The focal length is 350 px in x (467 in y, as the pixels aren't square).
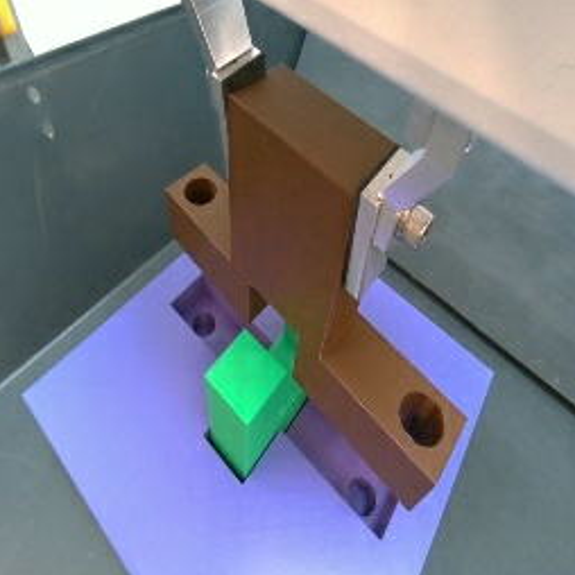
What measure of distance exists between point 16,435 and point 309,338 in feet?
0.787

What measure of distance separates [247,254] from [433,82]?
0.107 metres

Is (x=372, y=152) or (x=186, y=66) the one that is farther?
(x=186, y=66)

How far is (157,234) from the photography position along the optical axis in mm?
352

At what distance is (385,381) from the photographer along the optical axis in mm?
155

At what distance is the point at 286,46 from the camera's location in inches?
16.02

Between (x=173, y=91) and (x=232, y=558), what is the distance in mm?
288

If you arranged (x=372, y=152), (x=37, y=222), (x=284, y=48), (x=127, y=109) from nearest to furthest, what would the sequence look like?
(x=372, y=152)
(x=37, y=222)
(x=127, y=109)
(x=284, y=48)

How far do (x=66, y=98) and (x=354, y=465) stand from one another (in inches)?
11.35

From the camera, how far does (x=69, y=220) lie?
28.3 centimetres

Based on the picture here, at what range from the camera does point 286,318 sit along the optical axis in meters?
0.165

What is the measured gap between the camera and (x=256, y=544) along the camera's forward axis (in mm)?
192

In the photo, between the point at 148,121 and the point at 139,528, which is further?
the point at 148,121

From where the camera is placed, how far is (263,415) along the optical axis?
18.3cm

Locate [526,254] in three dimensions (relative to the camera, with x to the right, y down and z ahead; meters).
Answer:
(0.221, -0.023, 0.328)

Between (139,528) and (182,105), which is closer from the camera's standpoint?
(139,528)

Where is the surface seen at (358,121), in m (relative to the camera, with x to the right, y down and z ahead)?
(0.025, -0.045, 0.126)

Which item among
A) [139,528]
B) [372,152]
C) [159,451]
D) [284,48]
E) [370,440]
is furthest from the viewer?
[284,48]

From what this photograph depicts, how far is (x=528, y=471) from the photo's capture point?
0.945ft

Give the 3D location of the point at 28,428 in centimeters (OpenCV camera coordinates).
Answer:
(-19.3, 7.9, 25.8)

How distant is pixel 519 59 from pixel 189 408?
213 mm

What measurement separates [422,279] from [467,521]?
0.172m

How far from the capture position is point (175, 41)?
307mm
